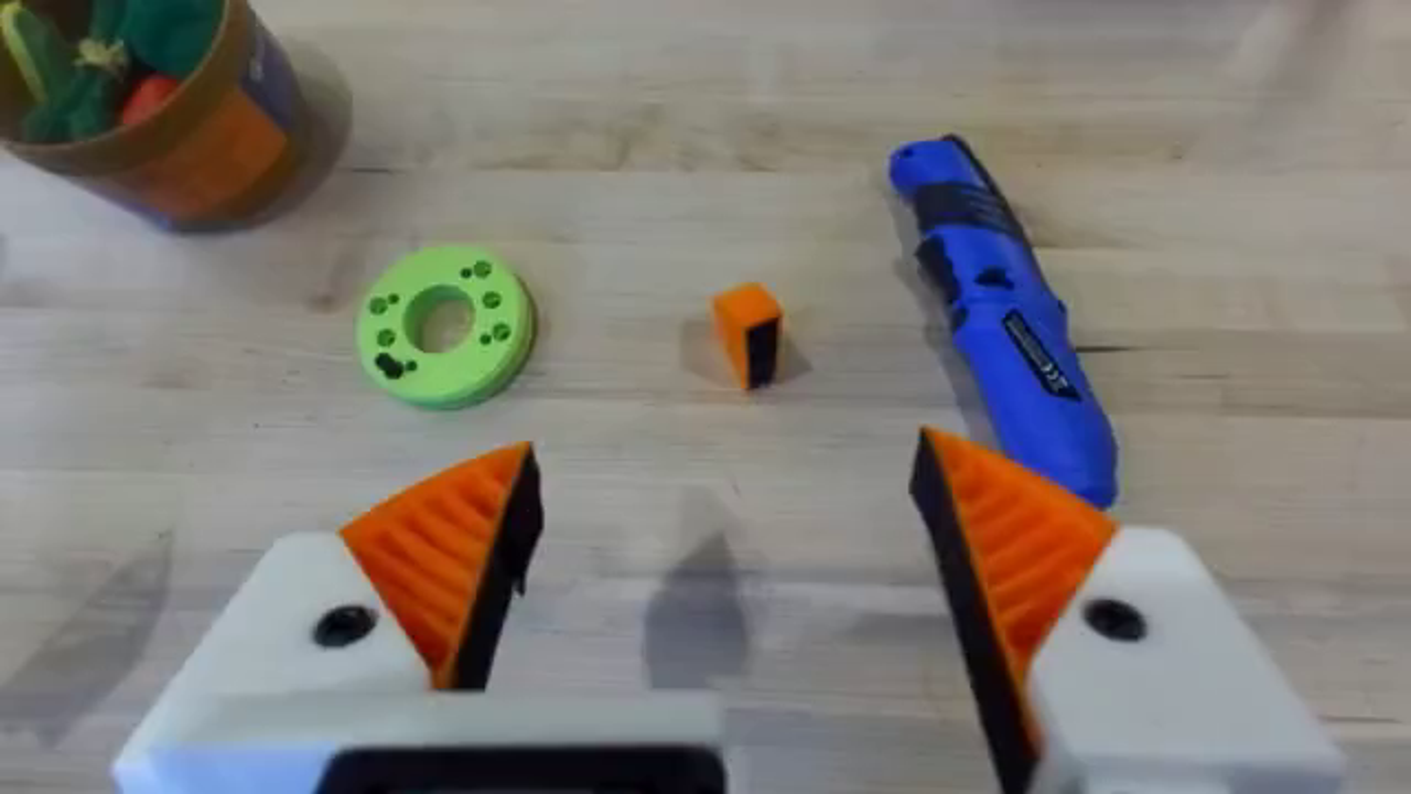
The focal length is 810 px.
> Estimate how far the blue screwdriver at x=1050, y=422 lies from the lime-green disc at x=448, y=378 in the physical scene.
29.2cm
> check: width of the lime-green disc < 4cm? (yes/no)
No
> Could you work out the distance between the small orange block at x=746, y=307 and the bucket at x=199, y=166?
29.2cm
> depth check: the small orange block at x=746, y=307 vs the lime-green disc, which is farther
The lime-green disc
